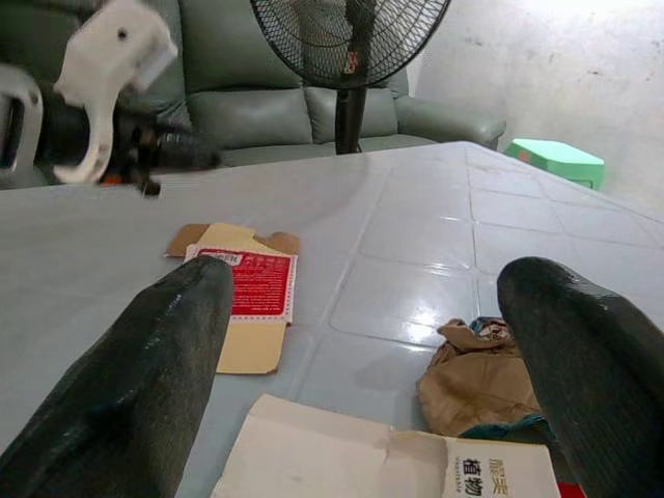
Query: depth of the point at (246, 391)
a: 415mm
b: 231mm
Result: b
Query: depth of the point at (233, 208)
a: 429mm
b: 244mm
Result: a
Query: depth of the point at (261, 315)
a: 58mm
b: 276mm
c: 164mm
d: 97mm
Result: b
Query: depth of the point at (250, 254)
a: 328mm
b: 178mm
Result: a
Query: depth of the point at (584, 336)
a: 11mm
b: 71mm
c: 20mm
d: 38mm
Result: b
Query: depth of the point at (77, 371)
a: 96mm
b: 61mm
Result: b
